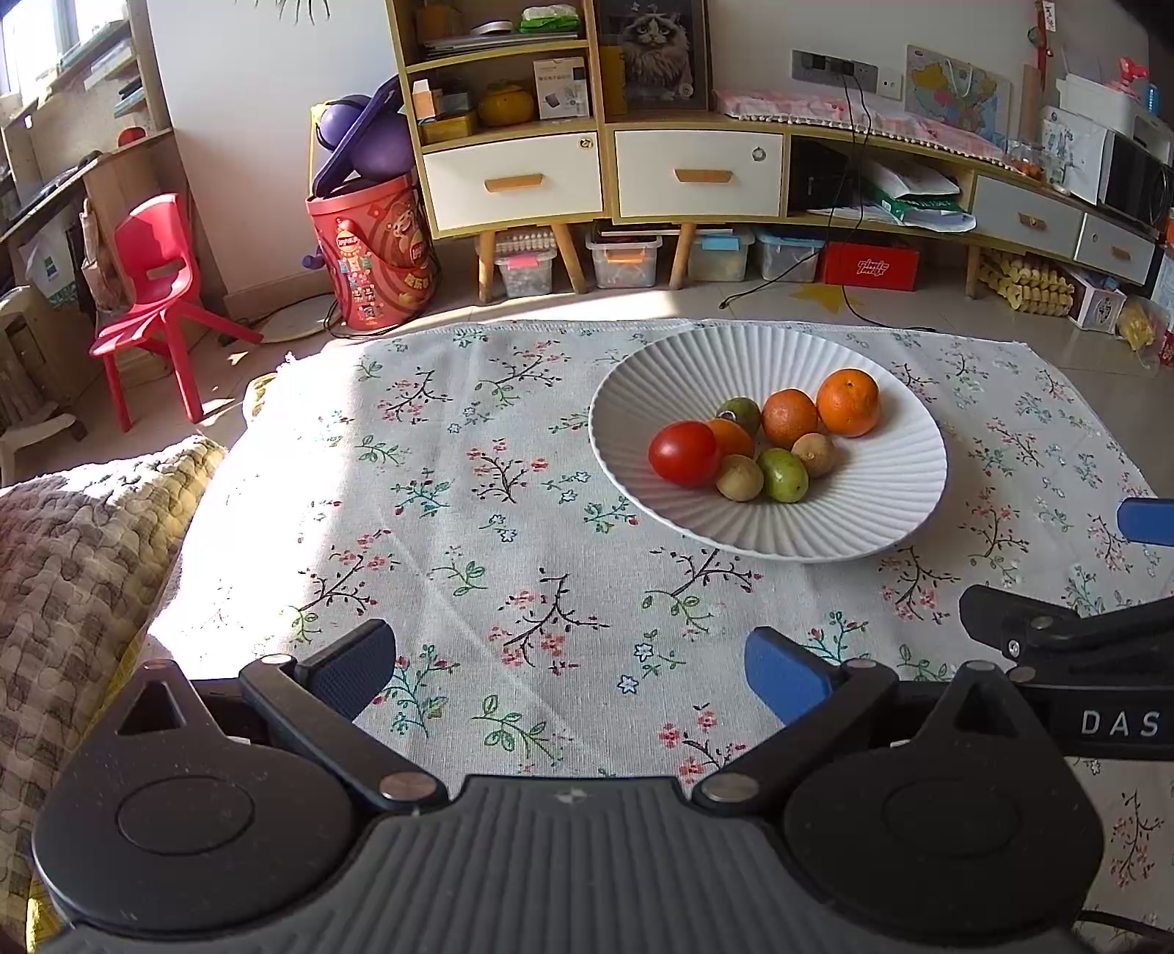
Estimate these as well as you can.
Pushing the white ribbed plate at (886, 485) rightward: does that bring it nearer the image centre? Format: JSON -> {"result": "no"}
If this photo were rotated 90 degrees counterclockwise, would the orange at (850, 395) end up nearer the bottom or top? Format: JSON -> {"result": "top"}
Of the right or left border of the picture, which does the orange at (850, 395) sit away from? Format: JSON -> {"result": "left"}
